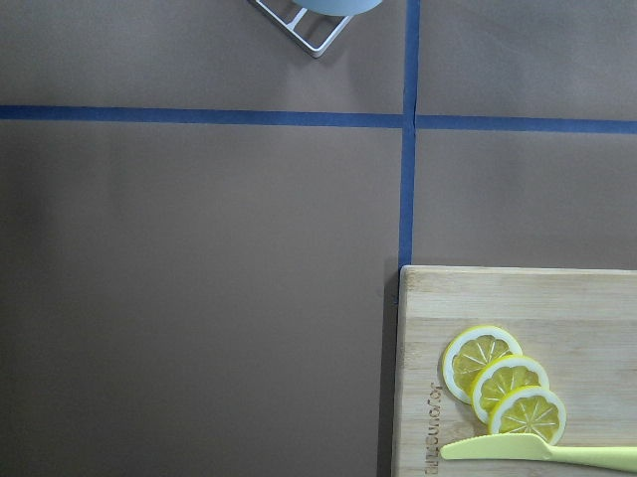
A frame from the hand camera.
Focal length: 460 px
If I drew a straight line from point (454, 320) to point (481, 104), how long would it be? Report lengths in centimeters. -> Just about 16.0 centimeters.
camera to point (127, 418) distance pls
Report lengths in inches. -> That's 13.6 inches.
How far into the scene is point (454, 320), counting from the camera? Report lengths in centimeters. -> Roughly 33.7 centimeters from the viewpoint.
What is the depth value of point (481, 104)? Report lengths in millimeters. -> I'd estimate 341 millimeters.
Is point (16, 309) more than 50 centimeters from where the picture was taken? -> no
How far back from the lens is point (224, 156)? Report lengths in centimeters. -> Somewhere near 33.7 centimeters.
